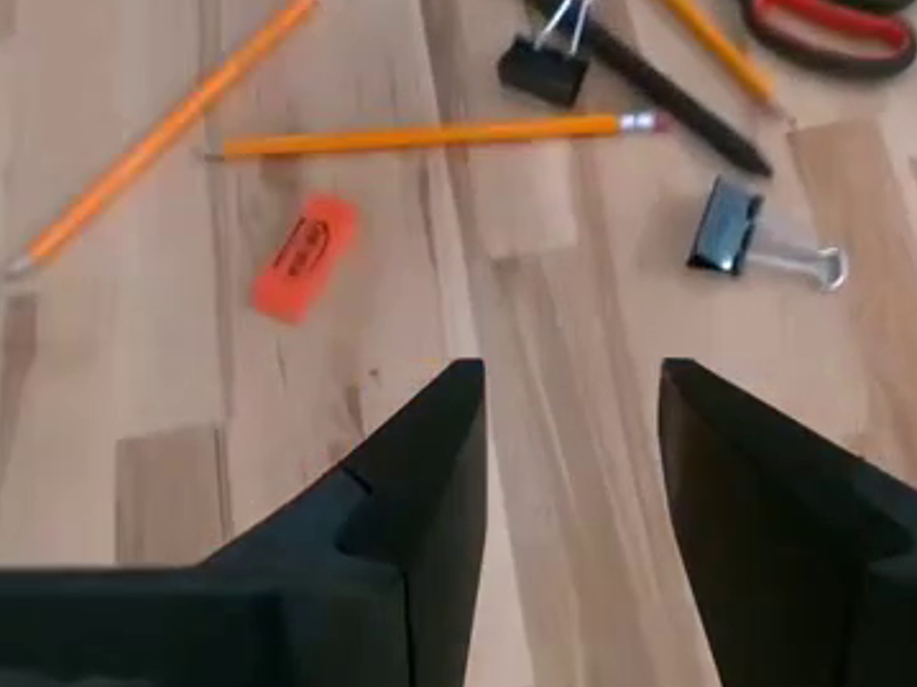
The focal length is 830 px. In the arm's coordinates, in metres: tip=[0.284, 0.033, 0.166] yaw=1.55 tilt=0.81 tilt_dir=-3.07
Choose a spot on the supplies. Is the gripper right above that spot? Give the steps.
Supplies: pixel (724, 228)
Going straight down, the gripper lands at: (593, 538)
Gap right in the image ~ 0.051 m
Gap up in the image ~ 0.104 m
Image right, in the arm's axes = (cos(yaw), sin(yaw)) = (cos(1.55), sin(1.55)) = (0.021, 1.000)
Image up, in the arm's axes = (-sin(yaw), cos(yaw)) = (-1.000, 0.021)
Move = gap right * image right + gap up * image up = 0.051 * (0.021, 1.000) + 0.104 * (-1.000, 0.021) = (-0.103, 0.053) m
Target = tip + move = (0.284, 0.033) + (-0.103, 0.053) = (0.181, 0.086) m
Length of the move = sqrt((-0.103)**2 + 0.053**2) = 0.116 m
Lined up (within 0.02 m)? 0.116 >= 0.02, so no
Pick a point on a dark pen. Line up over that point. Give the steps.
Dark pen: pixel (657, 93)
Going straight down, the gripper lands at: (593, 538)
Gap right in the image ~ 0.033 m
Gap up in the image ~ 0.166 m
Image right, in the arm's axes = (cos(yaw), sin(yaw)) = (cos(1.55), sin(1.55)) = (0.021, 1.000)
Image up, in the arm's axes = (-sin(yaw), cos(yaw)) = (-1.000, 0.021)
Move = gap right * image right + gap up * image up = 0.033 * (0.021, 1.000) + 0.166 * (-1.000, 0.021) = (-0.165, 0.036) m
Target = tip + move = (0.284, 0.033) + (-0.165, 0.036) = (0.119, 0.069) m
Length of the move = sqrt((-0.165)**2 + 0.036**2) = 0.169 m
Lined up to begin with (within 0.02 m)? 0.169 >= 0.02, so no
